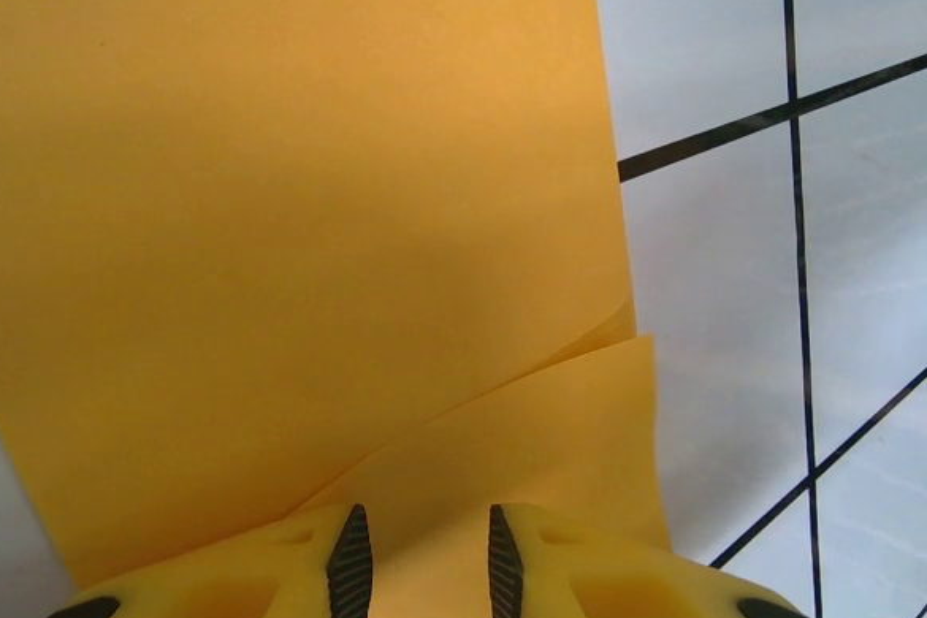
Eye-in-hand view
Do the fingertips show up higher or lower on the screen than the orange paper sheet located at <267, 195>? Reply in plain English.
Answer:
The fingertips are lower in the image.
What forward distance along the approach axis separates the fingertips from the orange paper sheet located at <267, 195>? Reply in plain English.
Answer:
0.4 in forward.
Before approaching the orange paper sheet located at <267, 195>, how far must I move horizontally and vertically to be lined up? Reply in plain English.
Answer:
Slide 0.8 in to the left and 1.9 in up.
